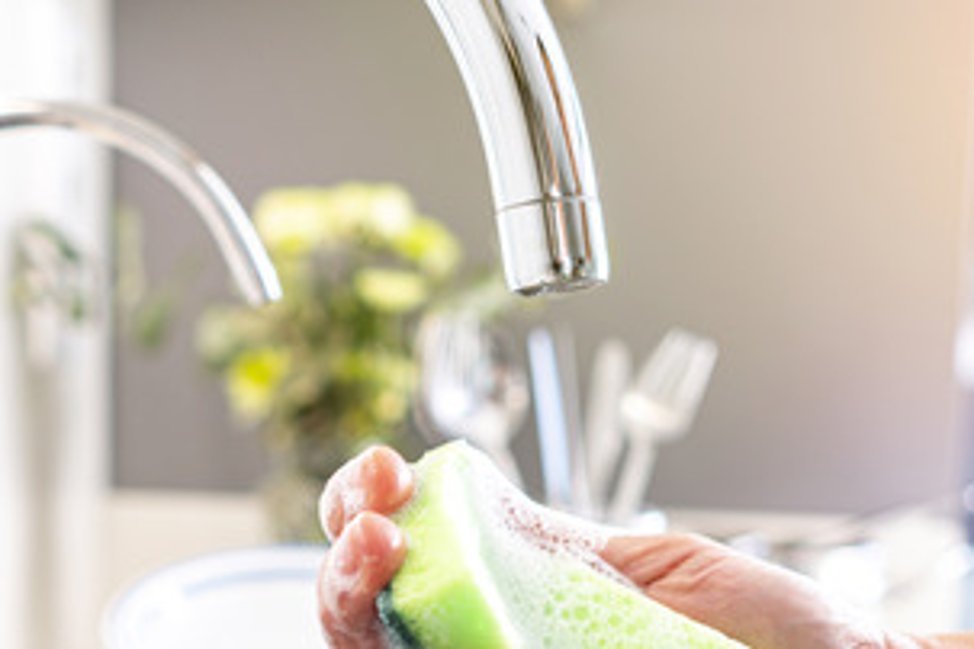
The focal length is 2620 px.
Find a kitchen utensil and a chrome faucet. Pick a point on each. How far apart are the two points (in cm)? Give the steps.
Kitchen utensil: pixel (660, 412), depth ≈ 127.6 cm
Chrome faucet: pixel (252, 281), depth ≈ 71.5 cm
Difference in the image plane ≈ 9.3 cm
Depth difference = 127.6 − 71.5 = 56.1 cm
Total distance = √(difference in the image plane² + depth difference²) = √(9.3² + 56.1²) = 56.9 cm
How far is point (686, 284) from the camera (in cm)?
151.7
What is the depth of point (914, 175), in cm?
152.9
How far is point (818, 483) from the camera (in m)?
1.544
